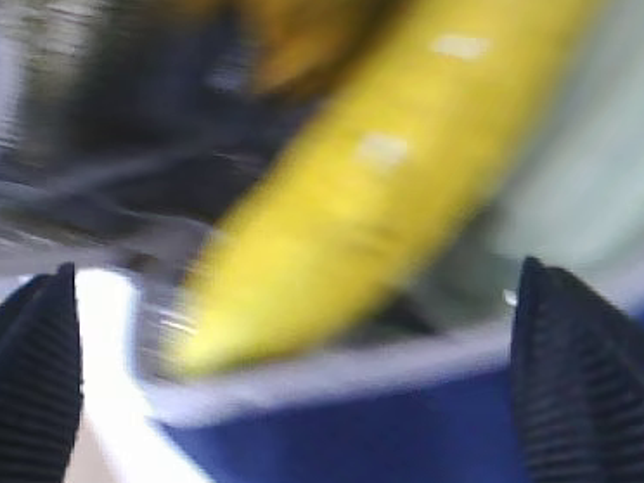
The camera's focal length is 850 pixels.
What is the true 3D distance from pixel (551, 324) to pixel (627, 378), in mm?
18 mm
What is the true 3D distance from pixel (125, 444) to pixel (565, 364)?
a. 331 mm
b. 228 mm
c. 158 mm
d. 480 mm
a.
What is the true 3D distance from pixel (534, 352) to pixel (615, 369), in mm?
21 mm
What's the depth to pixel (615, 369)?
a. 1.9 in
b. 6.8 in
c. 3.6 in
c.
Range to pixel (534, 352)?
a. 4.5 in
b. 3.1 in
a.
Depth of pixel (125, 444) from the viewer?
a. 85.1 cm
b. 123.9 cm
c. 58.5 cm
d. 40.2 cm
d.
